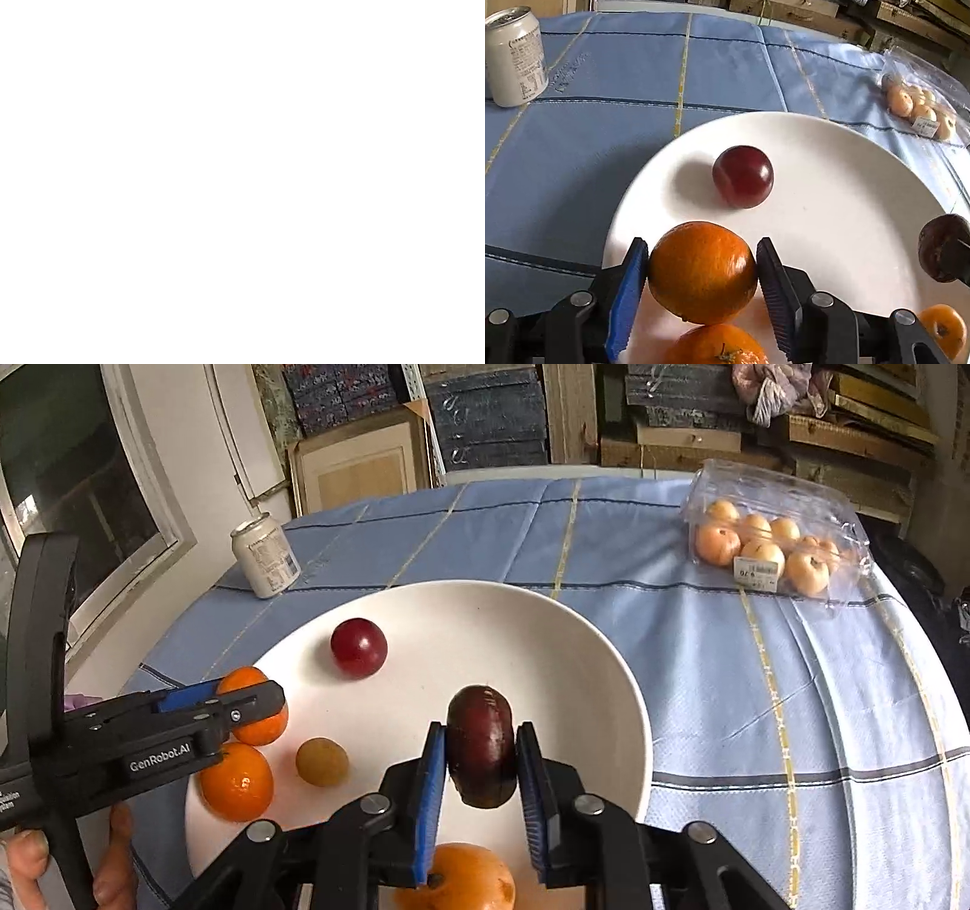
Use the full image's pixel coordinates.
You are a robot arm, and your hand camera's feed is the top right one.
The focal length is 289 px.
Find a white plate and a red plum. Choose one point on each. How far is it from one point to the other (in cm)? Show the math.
White plate: pixel (841, 152), depth: about 22.5 cm
Red plum: pixel (743, 175), depth: about 17.1 cm
Gap in the image plane: about 9.6 cm
Depth gap = 22.5 - 17.1 = 5.4 cm
Total distance = sqrt(gap in the image plane^2 + depth gap^2) = sqrt(9.6^2 + 5.4^2) = 11.0 cm
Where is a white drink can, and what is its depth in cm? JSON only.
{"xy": [514, 63], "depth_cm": 20.6}
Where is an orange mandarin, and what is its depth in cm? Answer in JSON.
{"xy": [701, 272], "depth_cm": 10.3}
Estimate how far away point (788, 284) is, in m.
0.086
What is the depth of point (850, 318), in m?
0.067
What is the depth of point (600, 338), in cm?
6.6
